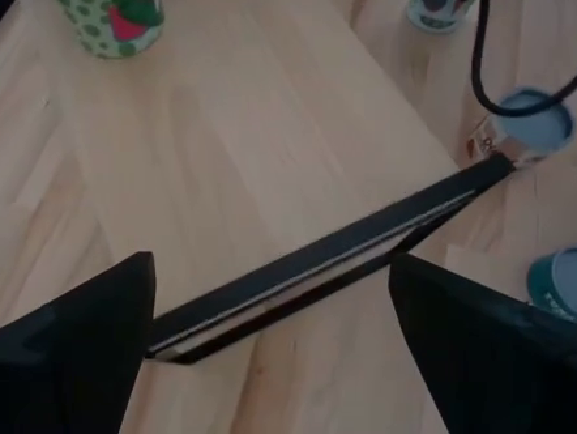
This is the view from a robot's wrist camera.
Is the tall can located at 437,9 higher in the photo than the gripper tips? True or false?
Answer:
True
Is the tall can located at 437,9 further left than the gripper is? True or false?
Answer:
False
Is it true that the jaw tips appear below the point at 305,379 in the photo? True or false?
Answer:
False
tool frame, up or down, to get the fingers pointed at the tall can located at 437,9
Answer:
Up
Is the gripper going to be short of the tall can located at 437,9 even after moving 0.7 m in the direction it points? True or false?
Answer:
False
